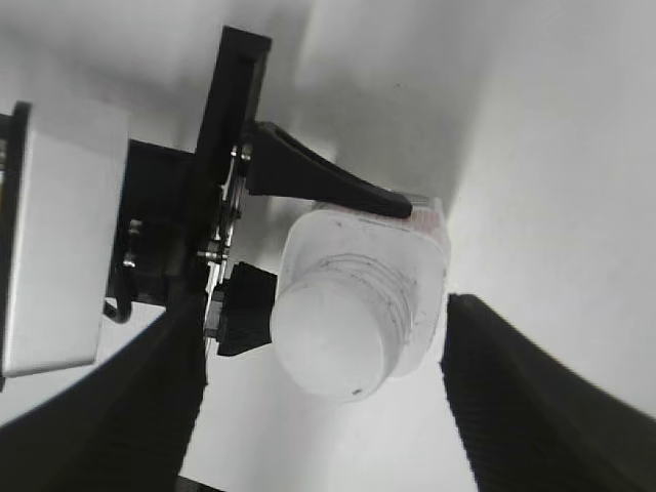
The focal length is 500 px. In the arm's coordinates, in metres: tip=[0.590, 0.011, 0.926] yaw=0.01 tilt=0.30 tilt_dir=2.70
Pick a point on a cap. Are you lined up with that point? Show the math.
Cap: at (334, 333)
Going straight down, the gripper lands at: (347, 290)
Error right in the image ≈ -0.002 m
Error up in the image ≈ -0.012 m
Image right, in the arm's axes = (cos(yaw), sin(yaw)) = (cos(0.01), sin(0.01)) = (1.000, 0.010)
Image up, in the arm's axes = (-sin(yaw), cos(yaw)) = (-0.010, 1.000)
Move = error right × image right + error up × image up = -0.002 × (1.000, 0.010) + (-0.012) × (-0.010, 1.000) = (-0.002, -0.012) m
Target = tip + move = (0.590, 0.011) + (-0.002, -0.012) = (0.588, -0.001) m
Distance to move = √((-0.002)² + (-0.012)²) = 0.012 m
Lined up (within 0.02 m)? 0.012 < 0.02, so yes
